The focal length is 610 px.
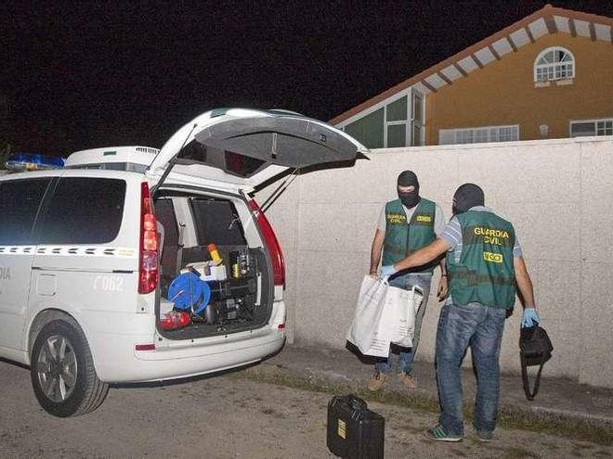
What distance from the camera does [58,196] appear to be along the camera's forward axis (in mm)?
4879

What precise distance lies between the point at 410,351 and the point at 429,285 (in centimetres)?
64

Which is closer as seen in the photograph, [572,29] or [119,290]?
[119,290]

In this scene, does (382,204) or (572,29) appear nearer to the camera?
(382,204)

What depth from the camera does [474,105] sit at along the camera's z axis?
17.0 m

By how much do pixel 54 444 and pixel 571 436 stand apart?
376 cm

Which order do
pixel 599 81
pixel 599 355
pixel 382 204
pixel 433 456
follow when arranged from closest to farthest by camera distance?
pixel 433 456, pixel 599 355, pixel 382 204, pixel 599 81

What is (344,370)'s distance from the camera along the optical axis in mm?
6012

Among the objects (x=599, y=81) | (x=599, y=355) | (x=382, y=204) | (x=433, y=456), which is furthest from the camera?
(x=599, y=81)

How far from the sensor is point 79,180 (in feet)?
15.8

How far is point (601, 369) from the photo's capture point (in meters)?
5.59

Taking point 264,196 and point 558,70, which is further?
point 558,70

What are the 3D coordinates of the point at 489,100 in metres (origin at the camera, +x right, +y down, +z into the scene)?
(4.92, -3.49, 16.76)

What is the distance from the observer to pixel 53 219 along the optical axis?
189 inches

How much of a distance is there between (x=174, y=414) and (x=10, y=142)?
29.7 m

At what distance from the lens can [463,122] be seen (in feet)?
56.3

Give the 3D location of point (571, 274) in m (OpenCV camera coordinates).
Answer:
(2.45, 0.42, 5.76)

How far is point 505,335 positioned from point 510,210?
47.4 inches

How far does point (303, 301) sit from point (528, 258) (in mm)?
2495

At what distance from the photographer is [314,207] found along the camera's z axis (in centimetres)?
703

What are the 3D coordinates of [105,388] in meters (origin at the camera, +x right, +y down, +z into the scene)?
(-1.50, 1.18, 4.50)

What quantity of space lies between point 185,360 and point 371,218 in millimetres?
2974

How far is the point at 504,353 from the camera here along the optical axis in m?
5.99
